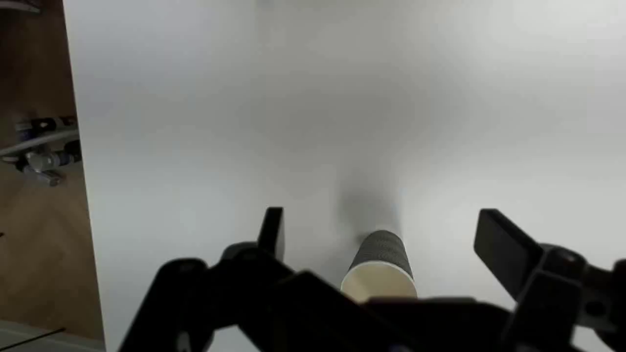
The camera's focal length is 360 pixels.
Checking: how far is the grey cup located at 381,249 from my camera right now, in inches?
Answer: around 17.0 inches
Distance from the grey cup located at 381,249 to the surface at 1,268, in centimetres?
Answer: around 235.5 centimetres
